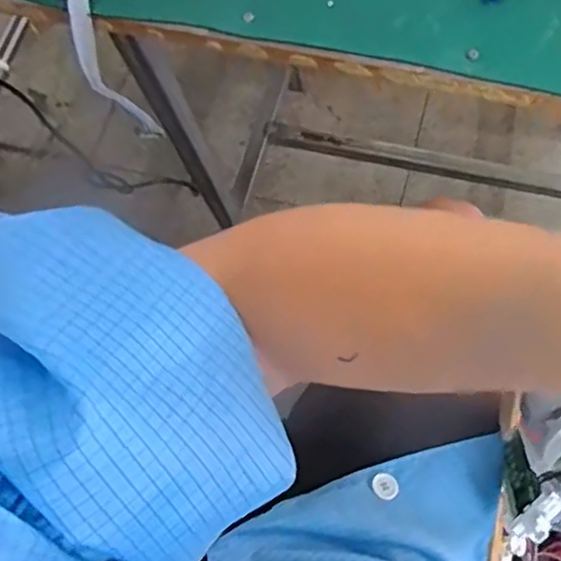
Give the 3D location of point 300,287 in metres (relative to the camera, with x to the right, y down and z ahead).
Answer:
(0.009, 0.003, 0.273)

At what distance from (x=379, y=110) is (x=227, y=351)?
1.064m

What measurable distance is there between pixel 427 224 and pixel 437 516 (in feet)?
0.986

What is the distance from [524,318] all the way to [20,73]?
1.251 metres

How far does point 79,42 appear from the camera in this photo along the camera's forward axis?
478 mm

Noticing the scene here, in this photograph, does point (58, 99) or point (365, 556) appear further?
point (58, 99)

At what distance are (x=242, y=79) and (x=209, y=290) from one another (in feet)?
3.663

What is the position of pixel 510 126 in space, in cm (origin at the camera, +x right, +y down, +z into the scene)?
(44.3, -29.6, 120.5)

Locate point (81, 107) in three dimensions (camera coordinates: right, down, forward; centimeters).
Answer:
(-35.7, -32.1, 128.9)

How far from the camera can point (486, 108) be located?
47.36 inches

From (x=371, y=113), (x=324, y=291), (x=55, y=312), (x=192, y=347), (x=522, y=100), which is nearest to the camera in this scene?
(x=55, y=312)

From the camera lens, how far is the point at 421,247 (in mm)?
248

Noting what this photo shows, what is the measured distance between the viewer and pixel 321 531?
451 millimetres

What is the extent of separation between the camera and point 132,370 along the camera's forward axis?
222 mm

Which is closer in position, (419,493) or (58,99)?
(419,493)

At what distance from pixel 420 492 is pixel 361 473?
0.152 ft

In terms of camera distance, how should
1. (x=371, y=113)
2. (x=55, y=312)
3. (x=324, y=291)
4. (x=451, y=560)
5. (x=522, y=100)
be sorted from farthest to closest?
(x=371, y=113) > (x=451, y=560) > (x=522, y=100) > (x=324, y=291) > (x=55, y=312)

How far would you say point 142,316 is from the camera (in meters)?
0.236

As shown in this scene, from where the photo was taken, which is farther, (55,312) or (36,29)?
(36,29)

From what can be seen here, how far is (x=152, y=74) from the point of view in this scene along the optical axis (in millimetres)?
672

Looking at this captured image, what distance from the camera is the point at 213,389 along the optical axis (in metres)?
0.239

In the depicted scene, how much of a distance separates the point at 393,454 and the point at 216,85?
3.254 ft

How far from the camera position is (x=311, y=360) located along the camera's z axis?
0.948 feet
